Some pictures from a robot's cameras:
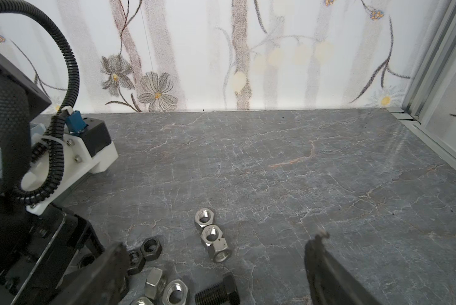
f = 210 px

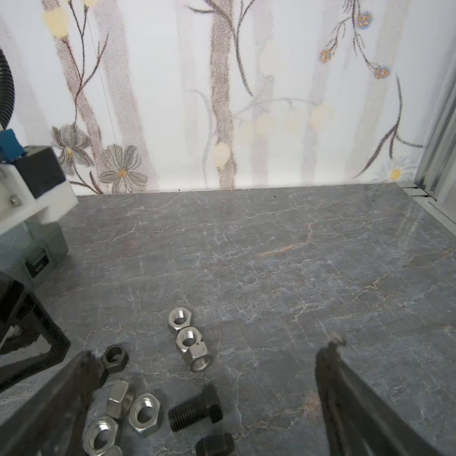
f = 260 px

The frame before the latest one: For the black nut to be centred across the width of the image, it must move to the right.
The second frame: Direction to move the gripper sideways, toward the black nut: left.
